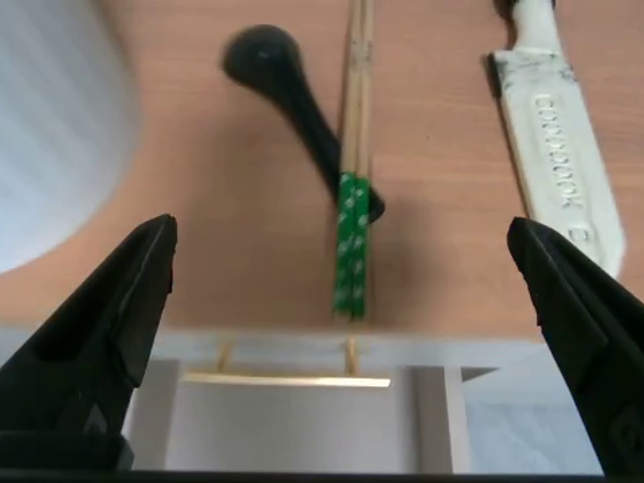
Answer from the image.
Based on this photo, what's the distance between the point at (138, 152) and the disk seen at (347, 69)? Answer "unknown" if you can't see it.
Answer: unknown
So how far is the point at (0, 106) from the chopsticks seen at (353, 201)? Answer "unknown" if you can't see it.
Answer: roughly 0.162 meters
